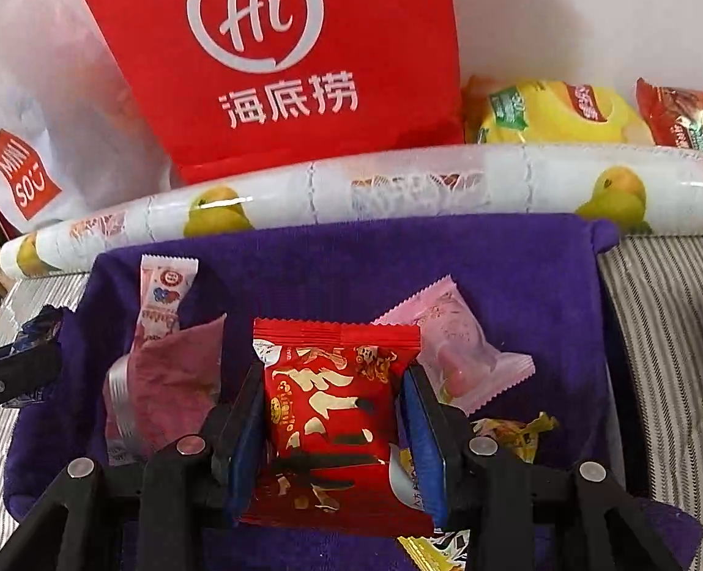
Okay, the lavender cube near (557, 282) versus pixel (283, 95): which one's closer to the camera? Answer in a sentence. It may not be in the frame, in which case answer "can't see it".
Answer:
can't see it
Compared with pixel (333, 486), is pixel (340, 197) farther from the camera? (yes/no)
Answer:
yes
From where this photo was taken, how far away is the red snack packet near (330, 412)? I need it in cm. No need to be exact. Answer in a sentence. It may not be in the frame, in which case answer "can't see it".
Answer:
The red snack packet near (330, 412) appears at a camera distance of 9 centimetres.
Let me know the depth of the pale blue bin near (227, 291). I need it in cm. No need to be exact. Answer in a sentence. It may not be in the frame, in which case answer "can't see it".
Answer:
can't see it
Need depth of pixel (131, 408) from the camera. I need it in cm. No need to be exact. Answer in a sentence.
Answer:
Seen from the camera, pixel (131, 408) lies at a depth of 13 centimetres.
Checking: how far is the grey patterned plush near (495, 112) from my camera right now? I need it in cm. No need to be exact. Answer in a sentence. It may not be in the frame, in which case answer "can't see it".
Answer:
can't see it
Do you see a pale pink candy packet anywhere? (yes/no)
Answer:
yes
